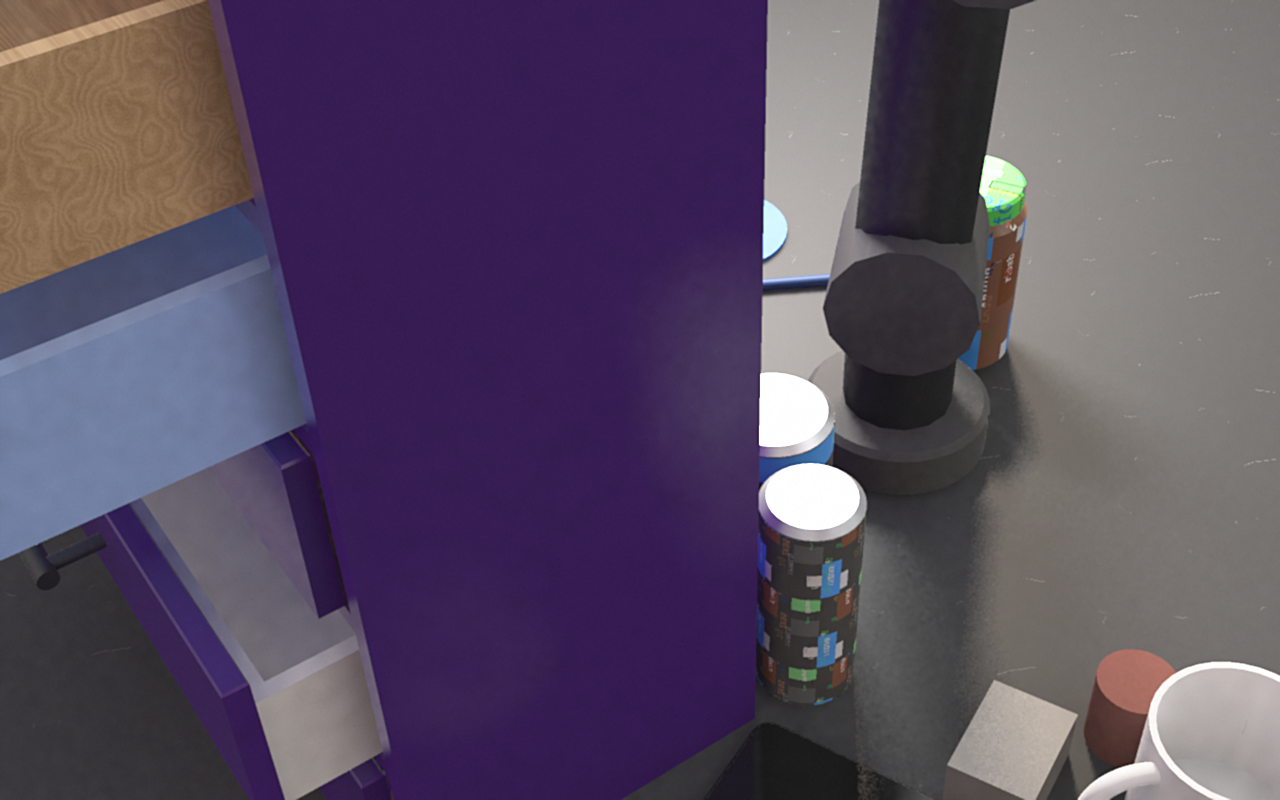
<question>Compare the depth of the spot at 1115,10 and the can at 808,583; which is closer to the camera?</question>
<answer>The can at 808,583.</answer>
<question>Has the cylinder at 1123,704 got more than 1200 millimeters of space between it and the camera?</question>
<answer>No.</answer>
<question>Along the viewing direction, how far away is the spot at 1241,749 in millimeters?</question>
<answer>801 millimeters.</answer>
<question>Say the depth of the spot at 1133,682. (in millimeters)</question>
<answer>802 millimeters.</answer>
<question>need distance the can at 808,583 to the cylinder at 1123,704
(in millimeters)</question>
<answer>167 millimeters.</answer>
